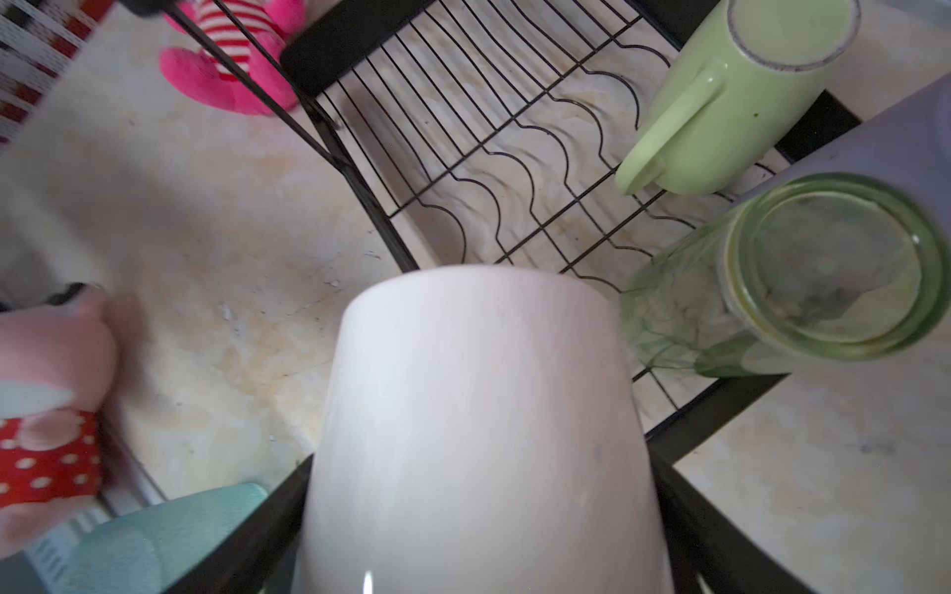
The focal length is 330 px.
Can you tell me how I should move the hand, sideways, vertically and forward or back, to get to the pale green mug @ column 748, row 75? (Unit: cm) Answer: 13.9 to the right, 10.5 up and 14.0 forward
